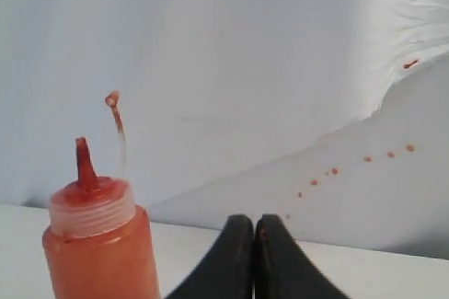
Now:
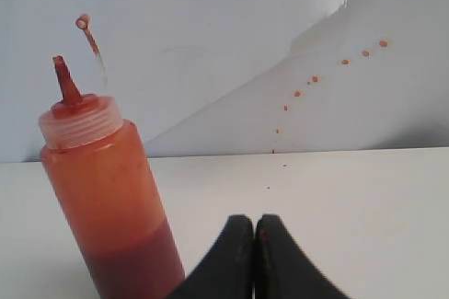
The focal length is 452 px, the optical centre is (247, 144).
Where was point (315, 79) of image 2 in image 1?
[334, 171]
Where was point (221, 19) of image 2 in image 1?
[247, 99]
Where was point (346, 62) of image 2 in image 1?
[369, 159]
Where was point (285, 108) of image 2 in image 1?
[299, 194]
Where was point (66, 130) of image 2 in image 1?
[76, 218]
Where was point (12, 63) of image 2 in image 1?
[29, 106]
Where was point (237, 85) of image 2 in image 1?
[254, 164]
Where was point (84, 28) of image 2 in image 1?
[112, 105]
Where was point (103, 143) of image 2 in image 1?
[111, 235]
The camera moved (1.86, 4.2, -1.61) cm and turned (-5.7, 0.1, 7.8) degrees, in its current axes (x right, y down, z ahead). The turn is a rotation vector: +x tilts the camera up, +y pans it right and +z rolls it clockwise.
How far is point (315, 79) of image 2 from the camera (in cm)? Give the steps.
Same point in image 1: (334, 171)
Lens distortion: small
Corrected for the turn = (334, 171) rotated by (5.7, -0.1, -7.8) degrees = (333, 114)
Parallax in y = 114 - 79 = 35 px
Pixels from centre = 114 - 144 = -30 px
Depth = (focal length * move down - pixels from centre * move ahead) / parallax = (452 * 4.2 - (-30) * (-1.61)) / 35 = (1898.4 - 48.3) / 35 = 1850.1 / 35 = 52.9 cm
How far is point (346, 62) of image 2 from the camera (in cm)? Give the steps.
Same point in image 1: (369, 159)
Lens distortion: small
Corrected for the turn = (369, 159) rotated by (5.7, -0.1, -7.8) degrees = (366, 97)
Parallax in y = 97 - 62 = 35 px
Pixels from centre = 97 - 144 = -47 px
Depth = (focal length * move down - pixels from centre * move ahead) / parallax = (452 * 4.2 - (-47) * (-1.61)) / 35 = (1898.4 - 75.67) / 35 = 1822.73 / 35 = 52.1 cm
